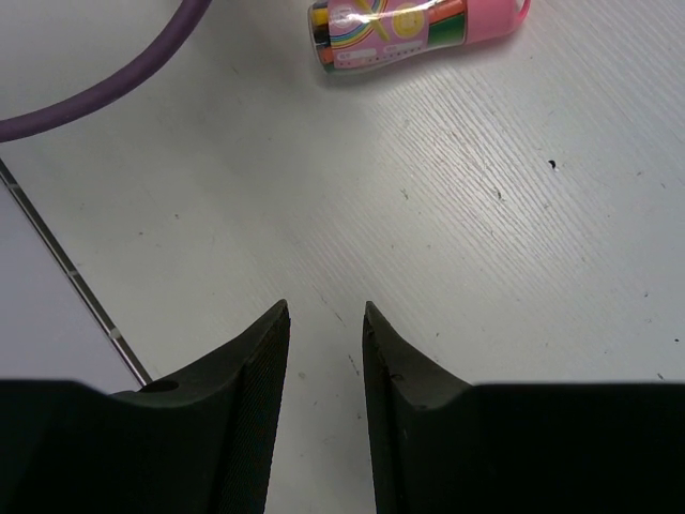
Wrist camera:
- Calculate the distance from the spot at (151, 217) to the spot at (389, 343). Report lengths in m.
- It's about 0.29m.
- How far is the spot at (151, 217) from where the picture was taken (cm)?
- About 33cm.
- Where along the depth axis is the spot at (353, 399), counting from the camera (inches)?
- Its depth is about 12in.
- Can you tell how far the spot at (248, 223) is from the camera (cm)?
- Depth: 31cm.
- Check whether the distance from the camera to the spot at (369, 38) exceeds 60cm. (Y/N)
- N
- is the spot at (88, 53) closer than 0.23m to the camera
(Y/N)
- N
